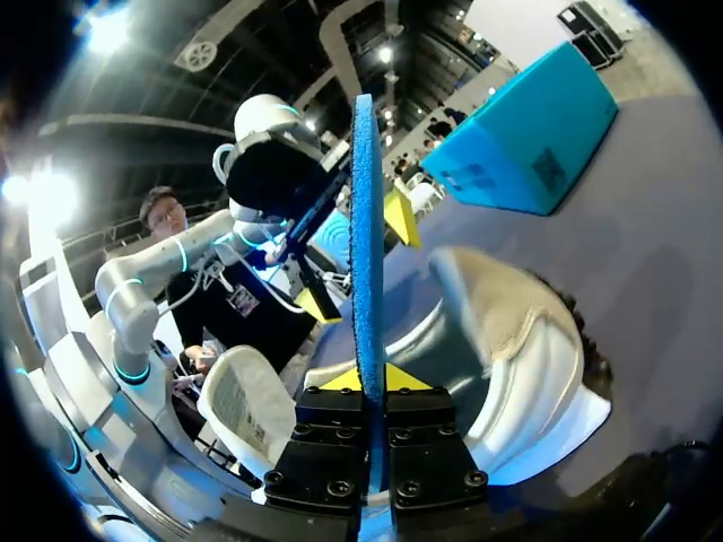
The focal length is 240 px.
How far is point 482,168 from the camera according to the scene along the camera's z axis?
0.917ft

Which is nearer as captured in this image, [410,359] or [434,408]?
[434,408]

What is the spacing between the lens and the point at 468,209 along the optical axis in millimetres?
478

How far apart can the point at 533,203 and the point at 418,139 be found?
22.094 ft

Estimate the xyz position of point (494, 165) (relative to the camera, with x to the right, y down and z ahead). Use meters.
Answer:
(0.144, -0.138, 0.244)

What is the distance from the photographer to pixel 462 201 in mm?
513

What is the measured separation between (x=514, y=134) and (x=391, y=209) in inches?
7.03

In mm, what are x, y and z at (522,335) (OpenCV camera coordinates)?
(47, 19, 65)

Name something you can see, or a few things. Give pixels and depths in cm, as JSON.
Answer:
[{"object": "insole", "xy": [364, 216], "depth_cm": 7.2}]

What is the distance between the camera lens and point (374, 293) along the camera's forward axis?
0.256 ft

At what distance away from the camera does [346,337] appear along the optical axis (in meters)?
0.56

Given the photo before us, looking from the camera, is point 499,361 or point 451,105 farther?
point 451,105

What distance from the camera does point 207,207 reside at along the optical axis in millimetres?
5344

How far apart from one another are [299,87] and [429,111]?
3.74 m

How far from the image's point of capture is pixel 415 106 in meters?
5.68

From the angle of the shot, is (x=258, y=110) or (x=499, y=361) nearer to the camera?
(x=499, y=361)

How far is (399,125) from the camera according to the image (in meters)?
6.03

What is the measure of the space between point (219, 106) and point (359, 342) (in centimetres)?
600.4
